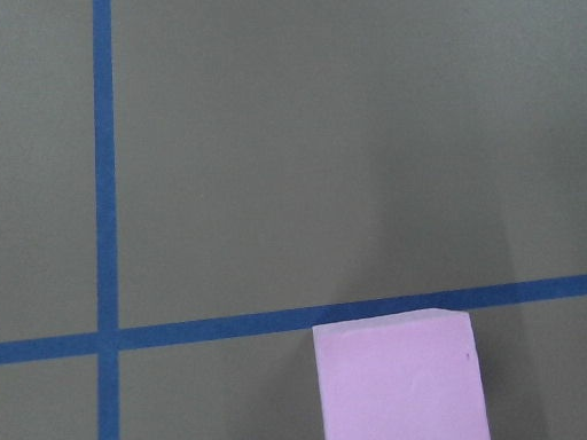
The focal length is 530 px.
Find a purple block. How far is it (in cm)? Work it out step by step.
Location: (398, 375)
Endpoints: (321, 396), (479, 376)
Span in pixels = sqrt((479 - 321)**2 + (396 - 376)**2) = 159 px
Actual span ~ 6.0 cm
Depth = focal length * actual span / span in pixels = 530 * 6.0 / 159 = 20.0 cm
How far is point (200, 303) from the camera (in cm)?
26.6
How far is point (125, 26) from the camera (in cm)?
29.9
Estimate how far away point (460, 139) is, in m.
0.287
